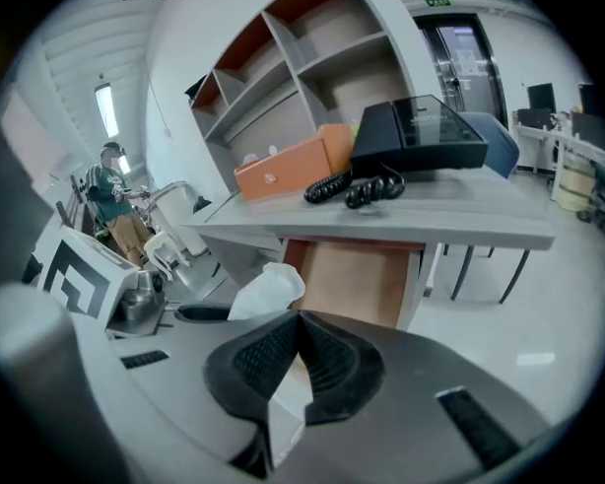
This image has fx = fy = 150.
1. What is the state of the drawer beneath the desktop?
The drawer is open.
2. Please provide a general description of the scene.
The photo shows a wide-angle view of an indoor workspace with a desk, shelving above it and a black device with a coiled cord resting on top. A gripper is in the foreground near something white, and a person wearing a cap stands in the background on the left. Further furniture and monitors are visible on the right.
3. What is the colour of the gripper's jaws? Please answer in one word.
Black
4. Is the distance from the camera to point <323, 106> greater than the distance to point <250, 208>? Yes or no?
yes
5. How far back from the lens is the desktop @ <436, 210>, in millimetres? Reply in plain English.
From the viewpoint of this photo, the desktop @ <436, 210> is 76 mm away.
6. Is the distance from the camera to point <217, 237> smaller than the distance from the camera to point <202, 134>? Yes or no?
yes
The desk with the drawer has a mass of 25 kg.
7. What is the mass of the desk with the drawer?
The desk with the drawer has a mass of 25 kg.
